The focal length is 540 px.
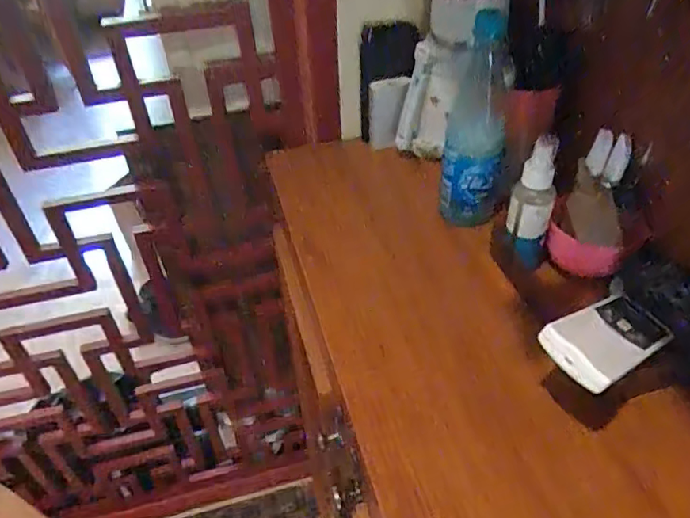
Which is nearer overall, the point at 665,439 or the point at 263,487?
the point at 665,439

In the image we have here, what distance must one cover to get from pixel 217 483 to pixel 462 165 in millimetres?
1110

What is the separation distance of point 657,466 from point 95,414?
1.011m

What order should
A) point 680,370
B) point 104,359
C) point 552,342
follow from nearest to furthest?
point 552,342 < point 680,370 < point 104,359

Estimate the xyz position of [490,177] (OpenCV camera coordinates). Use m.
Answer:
(0.163, -0.092, 0.608)

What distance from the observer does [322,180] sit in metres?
0.763

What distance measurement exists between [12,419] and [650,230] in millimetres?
1146

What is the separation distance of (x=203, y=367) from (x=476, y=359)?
0.691 m

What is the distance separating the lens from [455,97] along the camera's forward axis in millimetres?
600

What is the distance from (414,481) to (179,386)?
2.244ft

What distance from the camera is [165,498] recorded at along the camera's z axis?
1.322 meters

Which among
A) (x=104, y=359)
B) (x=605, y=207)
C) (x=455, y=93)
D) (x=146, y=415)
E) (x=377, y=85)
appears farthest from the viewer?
(x=146, y=415)

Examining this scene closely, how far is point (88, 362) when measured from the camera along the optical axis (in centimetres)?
100.2

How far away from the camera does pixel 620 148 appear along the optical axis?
546 millimetres

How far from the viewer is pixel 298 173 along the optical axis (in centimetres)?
73.7

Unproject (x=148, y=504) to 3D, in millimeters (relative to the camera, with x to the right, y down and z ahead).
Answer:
(-473, 590, 1315)

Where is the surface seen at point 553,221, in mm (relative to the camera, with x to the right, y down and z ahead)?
(204, -37, 531)

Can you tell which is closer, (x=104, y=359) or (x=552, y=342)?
(x=552, y=342)

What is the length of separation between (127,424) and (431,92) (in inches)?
35.47

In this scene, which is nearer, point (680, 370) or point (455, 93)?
point (680, 370)

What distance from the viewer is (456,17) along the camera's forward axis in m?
0.652

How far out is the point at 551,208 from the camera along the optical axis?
52.4 centimetres

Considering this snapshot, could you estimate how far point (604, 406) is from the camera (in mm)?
474
